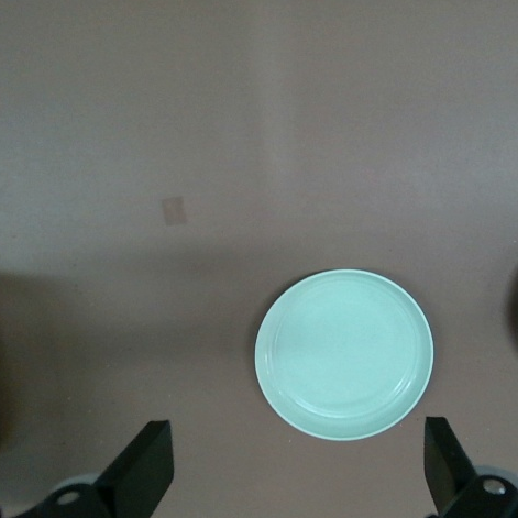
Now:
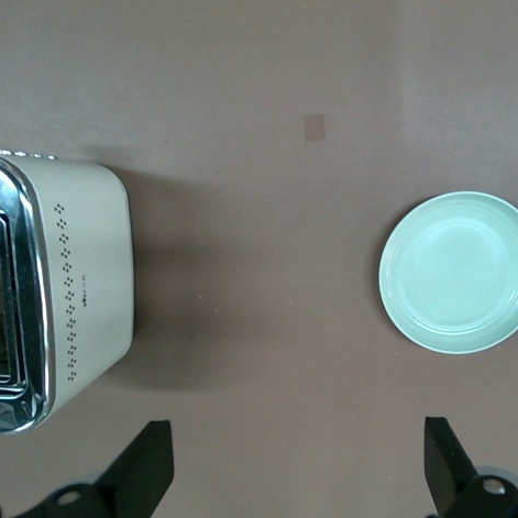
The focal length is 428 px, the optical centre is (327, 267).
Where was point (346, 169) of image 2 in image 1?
[214, 252]
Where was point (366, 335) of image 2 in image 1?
[255, 424]
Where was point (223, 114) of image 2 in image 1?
[74, 204]
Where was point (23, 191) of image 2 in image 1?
out of view
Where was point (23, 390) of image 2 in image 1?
out of view
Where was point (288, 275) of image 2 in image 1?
[163, 368]
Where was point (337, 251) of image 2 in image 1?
[213, 338]
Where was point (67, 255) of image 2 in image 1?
out of view
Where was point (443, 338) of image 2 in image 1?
[336, 422]
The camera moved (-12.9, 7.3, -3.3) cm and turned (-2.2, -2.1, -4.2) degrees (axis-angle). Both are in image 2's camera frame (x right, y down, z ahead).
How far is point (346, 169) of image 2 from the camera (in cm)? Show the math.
In image 1: (214, 252)
Lens distortion: small
Without the rotation = (214, 252) rotated by (2.2, 2.1, 4.2) degrees = (232, 228)
Disparity in x = 232 − 346 = -114 px
Pixels from centre = 232 − 327 = -95 px
Depth = (focal length × move right − pixels from centre × move ahead) / disparity = (428 × (-12.9) − (-95) × (-3.3)) / (-114) = (-5521.2 − 313.5) / (-114) = -5834.7 / (-114) = 51.2 cm
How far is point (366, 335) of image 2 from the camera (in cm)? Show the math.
In image 1: (255, 424)
Lens distortion: small
Without the rotation = (255, 424) rotated by (2.2, 2.1, 4.2) degrees = (261, 400)
Disparity in x = 261 − 366 = -105 px
Pixels from centre = 261 − 327 = -66 px
Depth = (focal length × move right − pixels from centre × move ahead) / disparity = (428 × (-12.9) − (-66) × (-3.3)) / (-105) = (-5521.2 − 217.8) / (-105) = -5739 / (-105) = 54.7 cm
